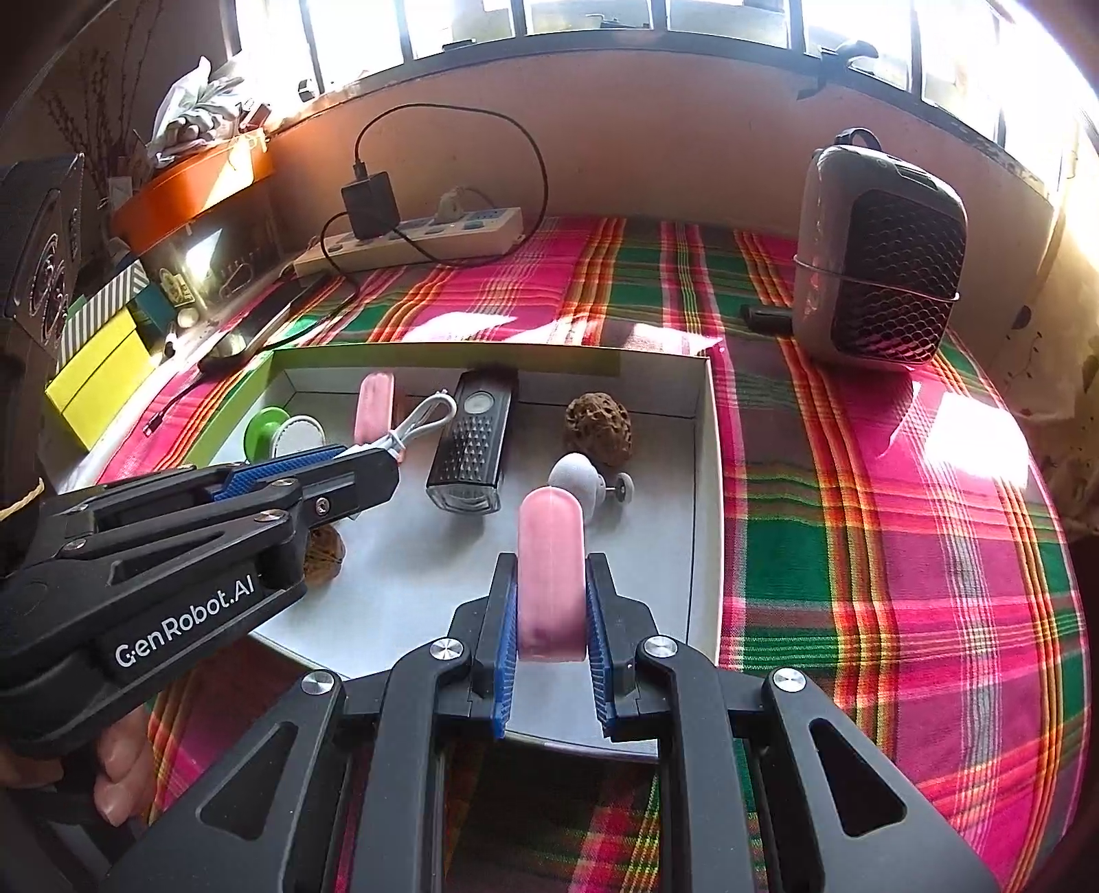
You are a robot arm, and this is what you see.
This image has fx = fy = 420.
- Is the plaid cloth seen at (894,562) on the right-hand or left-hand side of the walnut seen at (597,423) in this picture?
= right
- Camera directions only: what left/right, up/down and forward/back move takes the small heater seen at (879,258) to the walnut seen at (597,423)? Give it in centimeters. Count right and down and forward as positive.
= (-15.1, 8.9, 0.9)
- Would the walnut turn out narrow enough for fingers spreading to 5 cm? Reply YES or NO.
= YES
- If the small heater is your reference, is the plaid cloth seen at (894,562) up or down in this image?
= down
